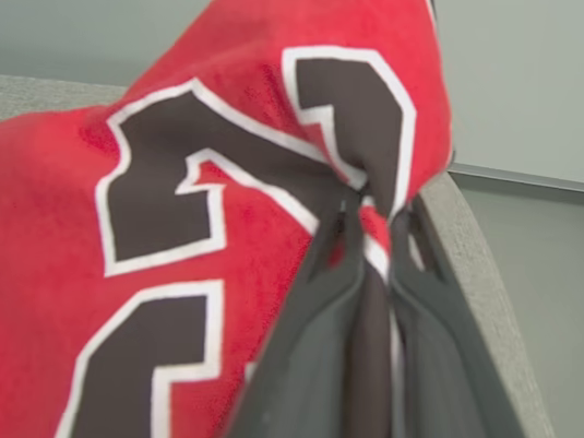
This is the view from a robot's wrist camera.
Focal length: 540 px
**Question:** What's the camera depth reading for the point at (532, 110)? Use inches. Reply in plain English.
**Answer:** The picture puts the point at (532, 110) at a depth of 24.8 inches.

**Question:** What is the Euclidean distance between the point at (571, 265) and the point at (500, 89)? Use inches. Reply in plain English.
**Answer:** The real-world distance between the point at (571, 265) and the point at (500, 89) is approximately 10.7 inches.

**Question:** Determine whether the point at (108, 22) or the point at (500, 89) is closer to the camera. Reply in plain English.
**Answer:** Of the two, the point at (108, 22) and the point at (500, 89), the one nearest the camera is the point at (108, 22).

**Question:** Depth reading at the point at (547, 118)? Use inches. Reply in plain English.
**Answer:** The camera sees the point at (547, 118) at a depth of 25.3 inches.

**Question:** Distance between the point at (574, 38) and the point at (108, 22) please
Use inches. Reply in plain English.
**Answer:** The vector from the point at (574, 38) to the point at (108, 22) has a length of 18.9 inches.

**Question:** What distance is there between the point at (532, 110) and the point at (521, 8)? Use inches. Reply in plain English.
**Answer:** The distance of the point at (532, 110) from the point at (521, 8) is about 6.6 inches.

